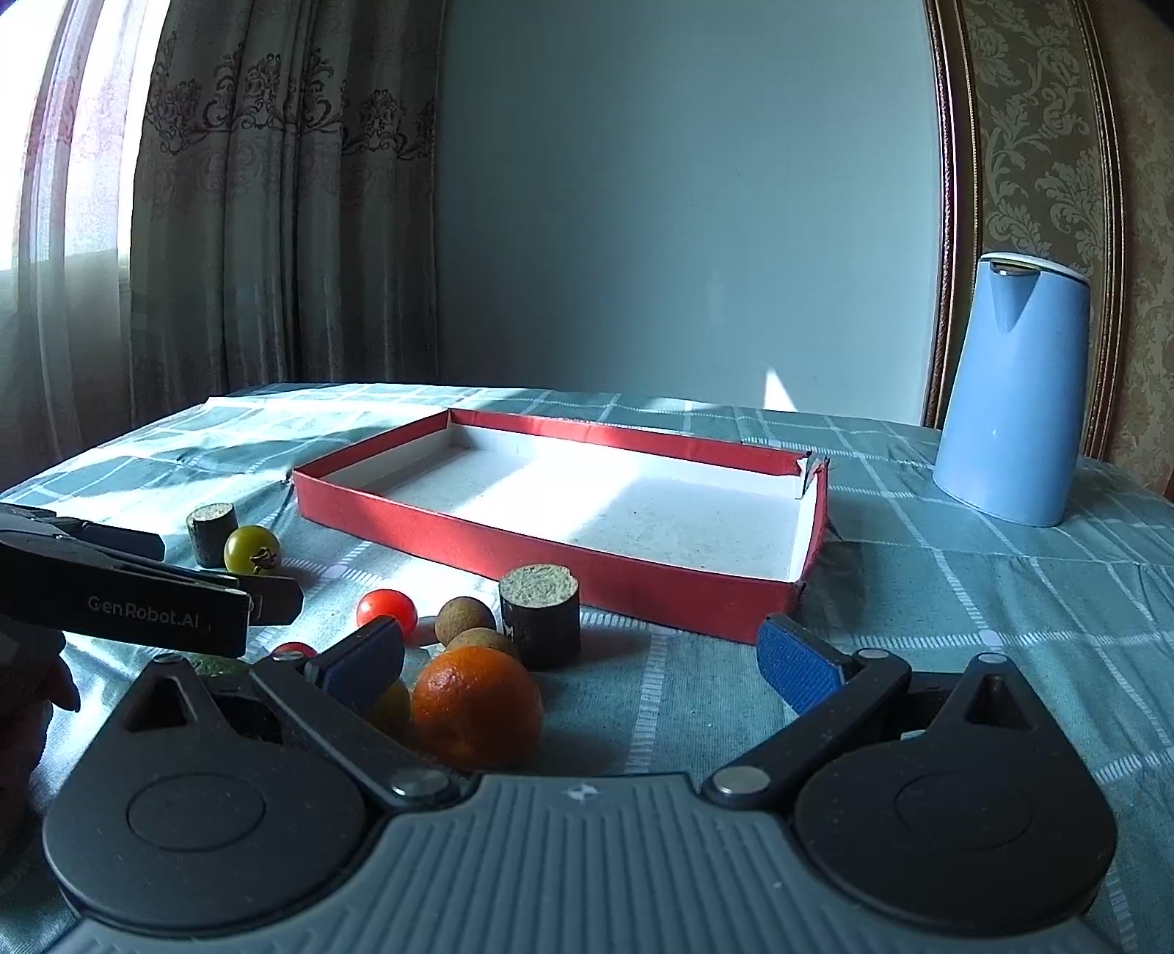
(1) Could you tell me how far apart the shallow red box at 679,531 and the orange at 475,700 really are? Roughly is fine. Write numbers in words.
Solution: twenty-one centimetres
(2) How wide do my fingers need to spread to hold the dark cylinder at 540,597? Roughly is fine. Write numbers in words.
Solution: three centimetres
(3) Before I go further, how long is the dark cylinder at 540,597? Roughly is fine. Write numbers in words.
Solution: five centimetres
(4) Of the two, the green tomato at 250,551 and the blue kettle, which is closest to the camera?
Solution: the green tomato
